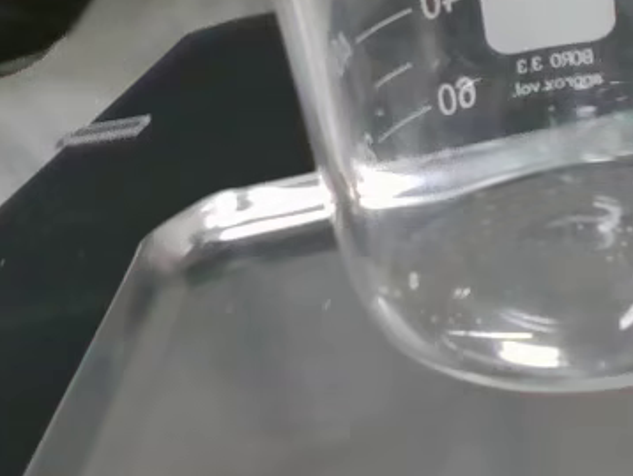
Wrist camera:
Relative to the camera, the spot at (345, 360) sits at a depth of 0.297 meters.
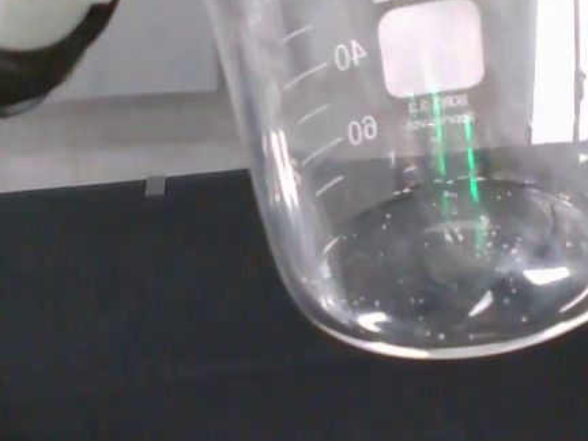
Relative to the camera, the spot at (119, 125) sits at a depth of 0.928 meters.
